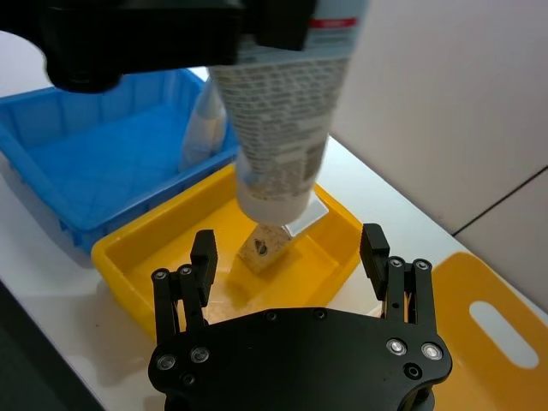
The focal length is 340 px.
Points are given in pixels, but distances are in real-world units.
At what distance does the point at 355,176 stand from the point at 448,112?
6.25 inches

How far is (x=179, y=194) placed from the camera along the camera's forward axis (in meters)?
0.33

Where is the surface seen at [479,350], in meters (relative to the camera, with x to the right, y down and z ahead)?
(0.249, 0.179, 0.409)

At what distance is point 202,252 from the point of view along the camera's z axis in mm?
167

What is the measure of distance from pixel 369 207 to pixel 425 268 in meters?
0.37

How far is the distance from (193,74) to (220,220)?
20.8 centimetres

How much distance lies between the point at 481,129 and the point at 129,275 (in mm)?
464

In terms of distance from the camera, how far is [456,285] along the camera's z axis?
43.3cm

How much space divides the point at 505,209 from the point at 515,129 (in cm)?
11.6

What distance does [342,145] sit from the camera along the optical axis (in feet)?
2.02

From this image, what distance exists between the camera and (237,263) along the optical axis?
388mm

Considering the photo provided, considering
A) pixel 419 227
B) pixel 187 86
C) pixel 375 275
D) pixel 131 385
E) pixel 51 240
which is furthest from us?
pixel 419 227

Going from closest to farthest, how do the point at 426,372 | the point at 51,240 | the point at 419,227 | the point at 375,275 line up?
1. the point at 426,372
2. the point at 375,275
3. the point at 51,240
4. the point at 419,227

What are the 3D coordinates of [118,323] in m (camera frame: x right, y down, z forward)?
(-0.148, 0.112, 0.315)

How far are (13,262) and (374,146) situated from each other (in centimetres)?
51.2

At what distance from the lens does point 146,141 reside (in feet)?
1.46

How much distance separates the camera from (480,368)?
40.2cm

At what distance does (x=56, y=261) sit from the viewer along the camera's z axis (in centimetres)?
32.8

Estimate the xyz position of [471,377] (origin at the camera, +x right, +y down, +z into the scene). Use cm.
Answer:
(23.5, 20.7, 39.9)

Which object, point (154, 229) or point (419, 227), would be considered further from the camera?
point (419, 227)

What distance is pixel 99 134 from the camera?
1.399 feet

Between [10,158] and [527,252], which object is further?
[527,252]

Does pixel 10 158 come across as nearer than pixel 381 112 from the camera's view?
Yes
